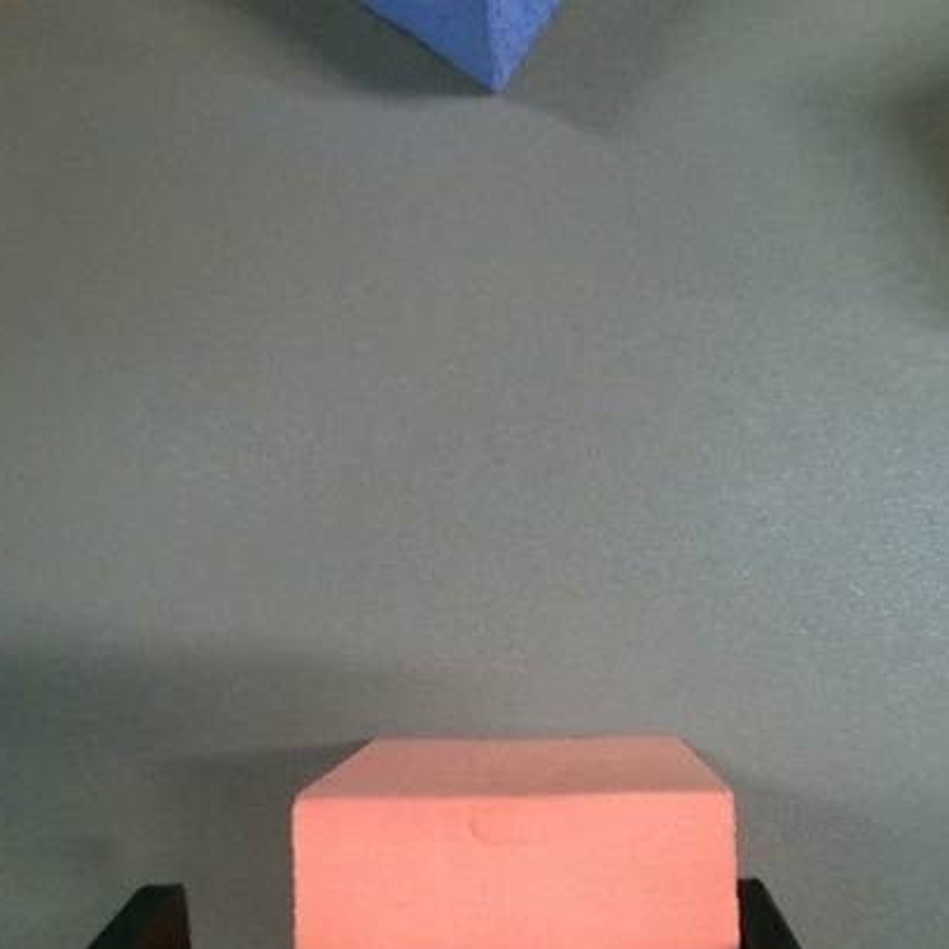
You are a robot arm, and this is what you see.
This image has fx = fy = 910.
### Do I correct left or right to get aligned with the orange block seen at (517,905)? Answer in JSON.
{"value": "right"}

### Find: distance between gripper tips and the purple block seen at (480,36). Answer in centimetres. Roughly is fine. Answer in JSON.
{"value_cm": 16}

